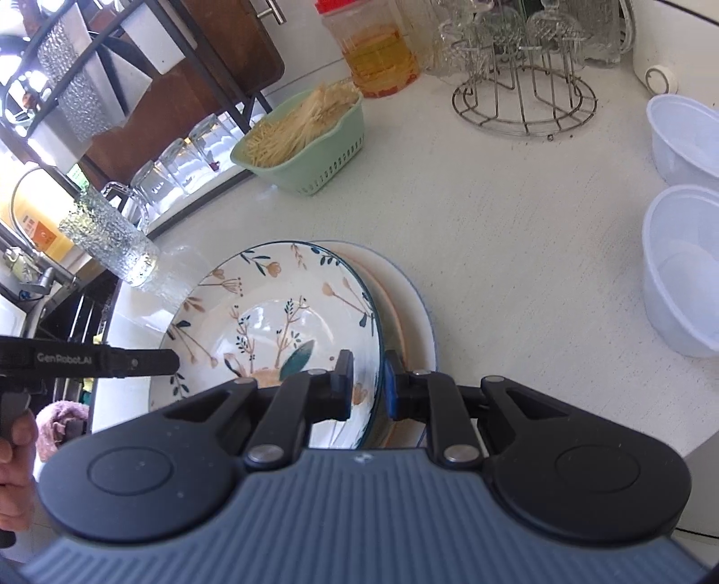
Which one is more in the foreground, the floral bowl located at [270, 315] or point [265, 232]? That's the floral bowl located at [270, 315].
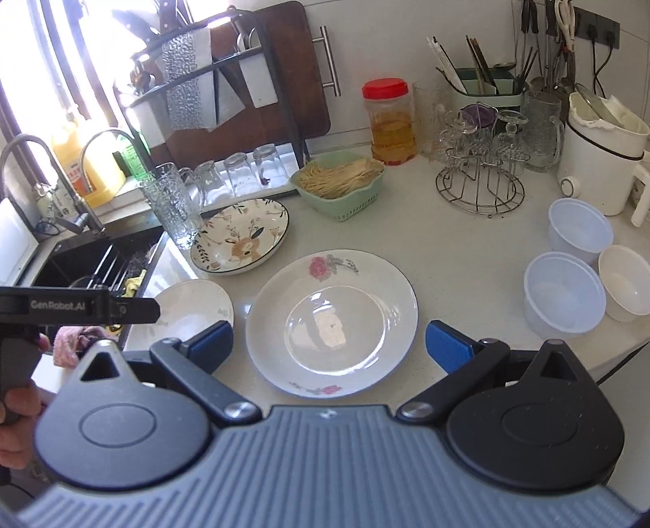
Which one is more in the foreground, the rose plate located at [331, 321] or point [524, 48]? That's the rose plate located at [331, 321].
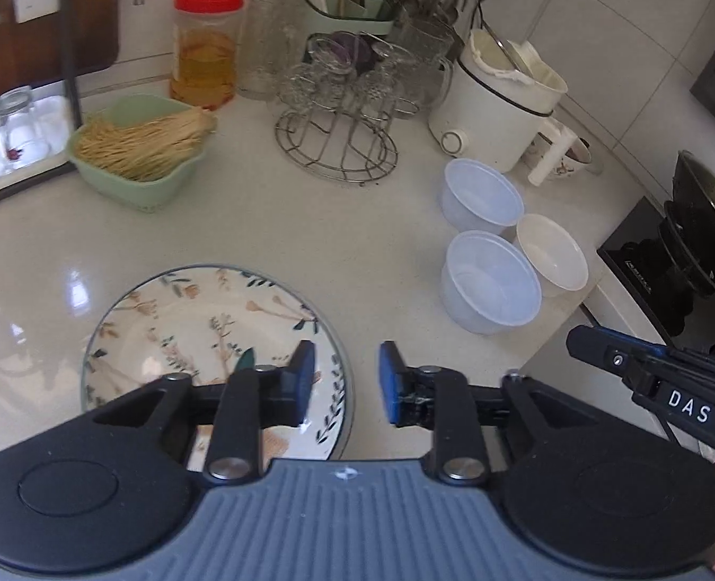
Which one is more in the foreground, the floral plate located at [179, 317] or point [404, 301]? That's the floral plate located at [179, 317].
